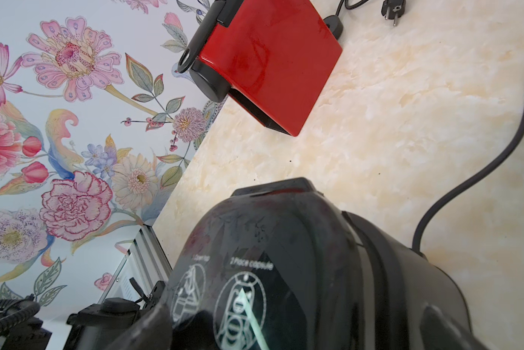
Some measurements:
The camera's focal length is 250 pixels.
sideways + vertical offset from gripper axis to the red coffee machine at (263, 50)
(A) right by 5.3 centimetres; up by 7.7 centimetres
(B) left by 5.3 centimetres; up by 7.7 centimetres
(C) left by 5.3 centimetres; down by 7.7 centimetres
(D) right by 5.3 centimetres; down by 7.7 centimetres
B
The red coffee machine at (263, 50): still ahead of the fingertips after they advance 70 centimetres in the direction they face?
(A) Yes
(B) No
B
